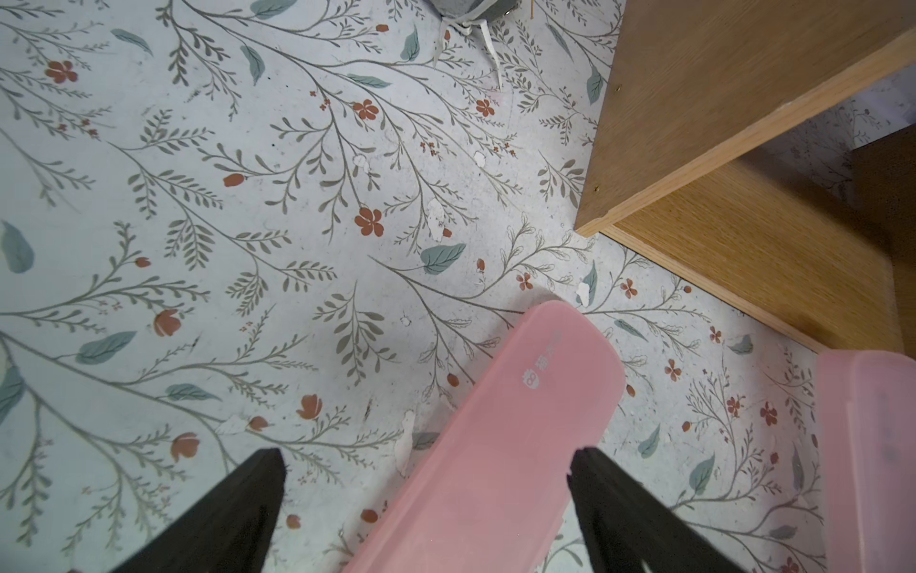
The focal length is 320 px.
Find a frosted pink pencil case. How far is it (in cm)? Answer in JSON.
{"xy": [475, 512], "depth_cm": 17.3}
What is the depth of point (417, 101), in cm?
22.5
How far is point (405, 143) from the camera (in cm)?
21.6
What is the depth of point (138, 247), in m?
0.162
